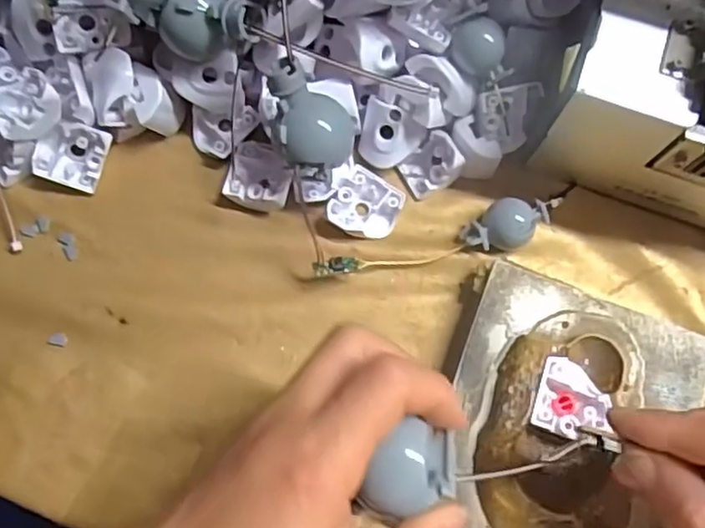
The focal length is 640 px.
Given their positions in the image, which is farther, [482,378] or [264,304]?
[264,304]

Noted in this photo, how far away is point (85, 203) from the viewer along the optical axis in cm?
32.0

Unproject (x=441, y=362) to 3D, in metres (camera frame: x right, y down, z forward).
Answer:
(0.042, 0.047, 0.305)

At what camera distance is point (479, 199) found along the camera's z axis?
1.065 ft

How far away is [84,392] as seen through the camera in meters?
0.293

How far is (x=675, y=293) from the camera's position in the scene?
0.310 m

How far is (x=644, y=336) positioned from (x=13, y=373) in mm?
285

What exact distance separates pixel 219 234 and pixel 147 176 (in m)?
0.050

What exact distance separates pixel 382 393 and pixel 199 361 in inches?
5.15

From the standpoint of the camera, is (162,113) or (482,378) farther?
(162,113)

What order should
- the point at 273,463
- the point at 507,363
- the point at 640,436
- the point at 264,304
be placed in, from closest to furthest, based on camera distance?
the point at 273,463 → the point at 640,436 → the point at 507,363 → the point at 264,304

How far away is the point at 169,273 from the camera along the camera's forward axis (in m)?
0.307

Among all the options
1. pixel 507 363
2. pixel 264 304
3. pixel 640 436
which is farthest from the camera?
pixel 264 304

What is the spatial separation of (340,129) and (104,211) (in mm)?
126

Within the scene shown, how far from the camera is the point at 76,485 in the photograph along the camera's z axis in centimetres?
28.3

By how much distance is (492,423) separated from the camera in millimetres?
265

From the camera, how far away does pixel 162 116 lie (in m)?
0.311

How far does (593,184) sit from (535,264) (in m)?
0.051

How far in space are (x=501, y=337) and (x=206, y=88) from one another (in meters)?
0.181

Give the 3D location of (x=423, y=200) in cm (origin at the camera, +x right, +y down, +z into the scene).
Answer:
(3.6, -3.2, 32.5)

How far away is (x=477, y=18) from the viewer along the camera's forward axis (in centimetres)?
29.0

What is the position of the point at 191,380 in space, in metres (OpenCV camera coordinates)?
(-0.074, 0.054, 0.295)

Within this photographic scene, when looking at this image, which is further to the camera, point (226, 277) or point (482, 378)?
point (226, 277)
